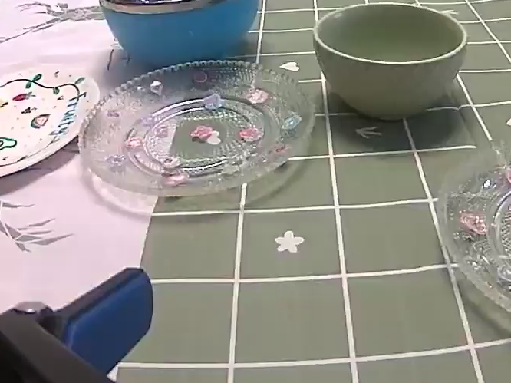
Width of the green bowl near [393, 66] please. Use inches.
Roughly 3.4 inches
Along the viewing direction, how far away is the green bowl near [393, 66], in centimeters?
Roughly 32.1 centimeters
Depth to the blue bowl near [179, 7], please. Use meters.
Roughly 0.367 meters
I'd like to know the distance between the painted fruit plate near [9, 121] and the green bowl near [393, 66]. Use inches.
Roughly 10.6 inches
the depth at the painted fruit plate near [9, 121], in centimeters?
Roughly 36.3 centimeters
